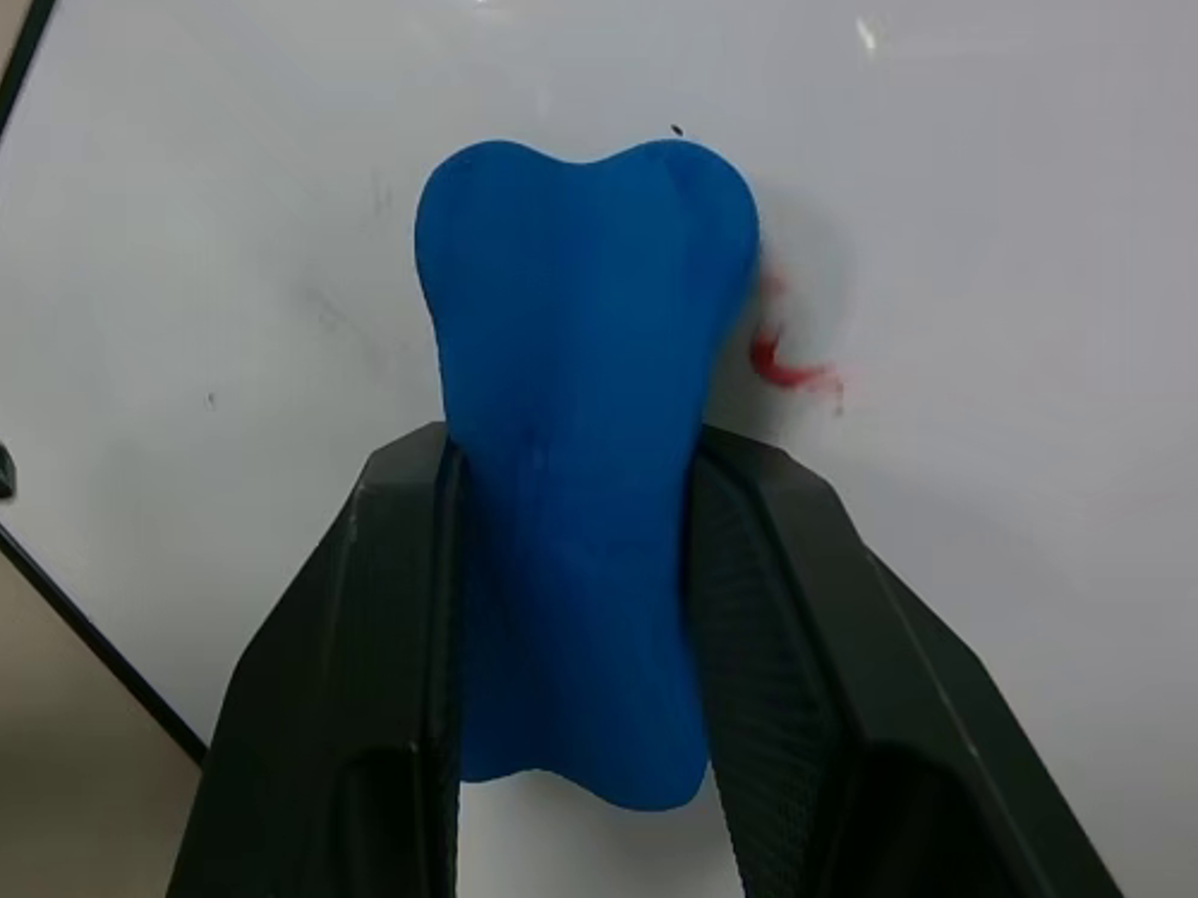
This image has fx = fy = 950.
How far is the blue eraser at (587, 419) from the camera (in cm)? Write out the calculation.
Actual size ≈ 6.0 cm
Endpoints: (587, 164), (587, 789)
Size in pixels = 789 - 164 = 625 px
Distance from the camera = focal length * actual size / size in pixels = 950 * 6.0 / 625 = 9.1 cm
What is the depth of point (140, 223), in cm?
12.8
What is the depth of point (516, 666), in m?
0.091
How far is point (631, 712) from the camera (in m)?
0.089
